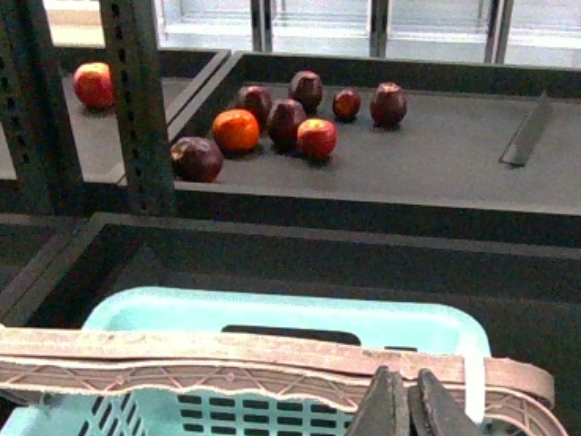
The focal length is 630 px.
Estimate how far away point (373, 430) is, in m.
0.081
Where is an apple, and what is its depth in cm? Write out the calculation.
Location: (317, 134)
Edges: (317, 118), (317, 159)
Size in pixels = 159 - 118 = 41 px
Real size ≈ 7.6 cm
Depth = focal length × real size / size in pixels = 630 × 7.6 / 41 = 116.8 cm
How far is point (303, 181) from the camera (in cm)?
112.9
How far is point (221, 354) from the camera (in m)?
0.258
